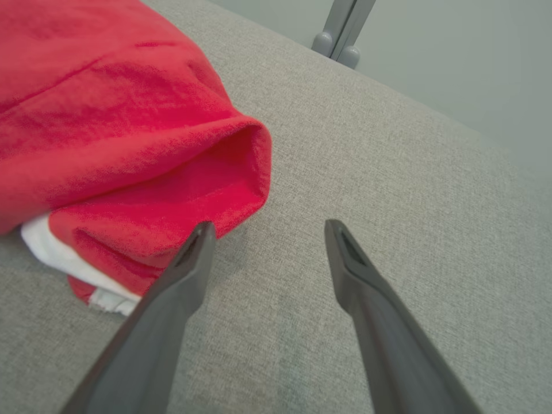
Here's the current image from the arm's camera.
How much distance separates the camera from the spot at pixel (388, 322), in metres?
0.070
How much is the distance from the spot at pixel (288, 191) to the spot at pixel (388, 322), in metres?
0.131
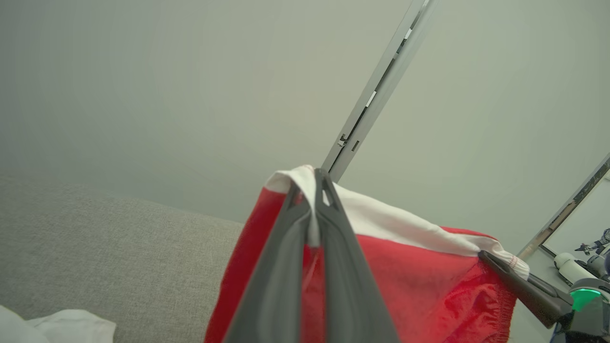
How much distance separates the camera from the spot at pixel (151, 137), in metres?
0.572
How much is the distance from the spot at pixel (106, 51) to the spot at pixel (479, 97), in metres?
0.961
